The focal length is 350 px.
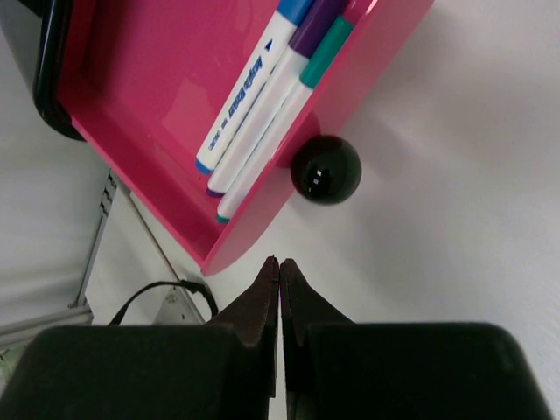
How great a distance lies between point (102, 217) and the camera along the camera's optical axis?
595mm

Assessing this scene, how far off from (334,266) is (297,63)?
0.176m

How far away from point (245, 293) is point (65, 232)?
2.107 feet

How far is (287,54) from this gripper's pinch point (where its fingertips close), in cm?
9.4

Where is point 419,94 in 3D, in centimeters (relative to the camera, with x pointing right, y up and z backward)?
(9.0, 8.1, -23.1)

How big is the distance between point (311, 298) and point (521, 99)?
7.22 inches

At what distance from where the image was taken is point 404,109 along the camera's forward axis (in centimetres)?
23.9

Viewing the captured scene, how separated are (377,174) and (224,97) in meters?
0.126

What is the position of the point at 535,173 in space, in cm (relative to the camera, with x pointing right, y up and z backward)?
(14.1, 2.3, -19.2)

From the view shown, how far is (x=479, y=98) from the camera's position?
0.681 feet

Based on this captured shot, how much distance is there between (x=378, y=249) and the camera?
259mm

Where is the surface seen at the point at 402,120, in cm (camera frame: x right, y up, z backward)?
(8.1, 6.6, -24.0)

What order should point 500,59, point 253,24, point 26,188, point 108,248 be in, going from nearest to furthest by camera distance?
point 253,24
point 500,59
point 26,188
point 108,248

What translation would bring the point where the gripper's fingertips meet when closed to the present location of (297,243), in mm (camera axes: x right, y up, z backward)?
(12, -5, -162)

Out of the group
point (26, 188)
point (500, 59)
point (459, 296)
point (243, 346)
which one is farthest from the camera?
point (26, 188)

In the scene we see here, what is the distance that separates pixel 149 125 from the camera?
0.218m

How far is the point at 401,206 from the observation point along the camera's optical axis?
245 mm

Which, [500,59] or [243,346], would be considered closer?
[243,346]

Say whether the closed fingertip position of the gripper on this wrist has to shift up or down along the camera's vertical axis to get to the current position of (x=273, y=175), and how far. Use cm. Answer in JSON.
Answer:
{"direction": "up", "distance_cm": 3.8}

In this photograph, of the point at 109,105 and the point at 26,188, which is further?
the point at 26,188

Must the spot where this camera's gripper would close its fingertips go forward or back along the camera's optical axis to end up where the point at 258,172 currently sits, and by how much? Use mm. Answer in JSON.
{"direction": "forward", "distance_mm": 28}

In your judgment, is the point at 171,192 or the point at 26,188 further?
the point at 26,188

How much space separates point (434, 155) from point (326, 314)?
0.180m

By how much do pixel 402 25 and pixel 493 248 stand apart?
0.148m

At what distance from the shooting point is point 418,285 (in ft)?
0.790

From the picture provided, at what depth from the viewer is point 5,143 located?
455mm

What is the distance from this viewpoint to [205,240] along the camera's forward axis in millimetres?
196
